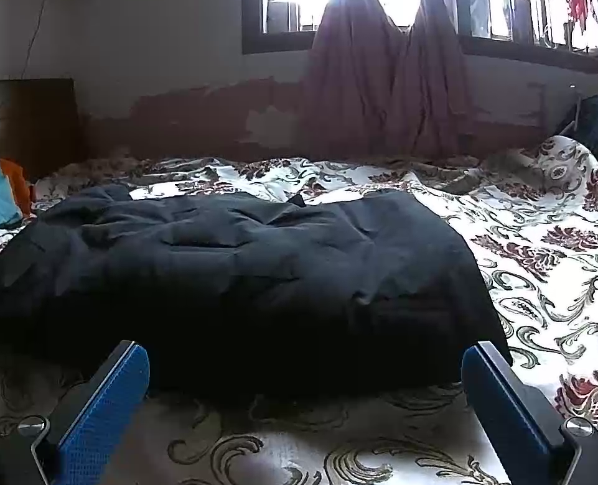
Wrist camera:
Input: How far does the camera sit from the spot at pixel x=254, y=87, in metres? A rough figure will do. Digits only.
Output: 1.44
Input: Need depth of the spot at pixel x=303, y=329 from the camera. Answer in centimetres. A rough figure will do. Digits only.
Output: 23
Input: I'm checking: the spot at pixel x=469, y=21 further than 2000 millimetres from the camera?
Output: no
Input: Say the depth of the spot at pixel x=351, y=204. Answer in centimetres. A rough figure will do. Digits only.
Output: 36
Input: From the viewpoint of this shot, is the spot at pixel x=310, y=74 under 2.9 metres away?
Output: yes
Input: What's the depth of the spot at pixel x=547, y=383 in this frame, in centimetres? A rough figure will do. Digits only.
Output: 28
